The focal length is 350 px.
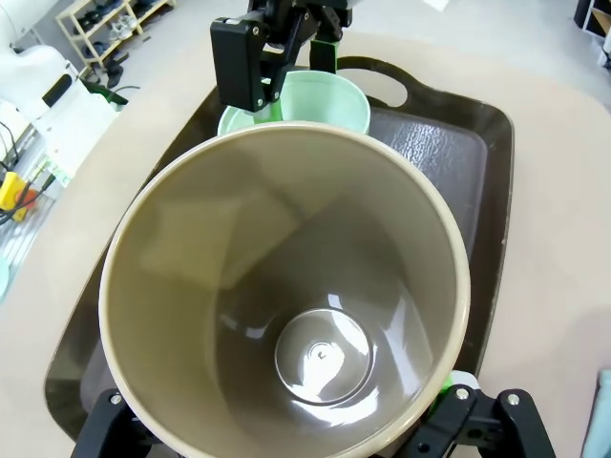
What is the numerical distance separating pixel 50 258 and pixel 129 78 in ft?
7.286

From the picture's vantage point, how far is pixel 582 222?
235mm

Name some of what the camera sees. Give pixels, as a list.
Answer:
- cup (287,287)

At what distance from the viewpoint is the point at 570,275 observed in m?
0.218

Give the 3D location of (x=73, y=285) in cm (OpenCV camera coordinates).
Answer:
(-22.7, 4.7, 27.7)

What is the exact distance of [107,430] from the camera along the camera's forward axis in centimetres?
7.5

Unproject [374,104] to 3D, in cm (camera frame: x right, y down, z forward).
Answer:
(6.2, -12.9, 31.5)

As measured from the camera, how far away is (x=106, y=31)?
7.067 ft

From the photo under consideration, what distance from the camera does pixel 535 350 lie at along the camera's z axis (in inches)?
7.84

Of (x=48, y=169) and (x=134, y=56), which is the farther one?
(x=134, y=56)

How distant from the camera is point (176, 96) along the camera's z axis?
1.238 ft

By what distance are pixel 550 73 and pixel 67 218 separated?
224.8 cm

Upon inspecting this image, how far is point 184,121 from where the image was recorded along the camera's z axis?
0.352 metres

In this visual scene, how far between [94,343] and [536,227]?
0.377 meters

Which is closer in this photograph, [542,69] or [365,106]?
[365,106]

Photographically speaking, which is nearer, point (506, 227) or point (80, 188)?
point (506, 227)

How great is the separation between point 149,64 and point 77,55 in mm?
887

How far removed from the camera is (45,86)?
0.367 m
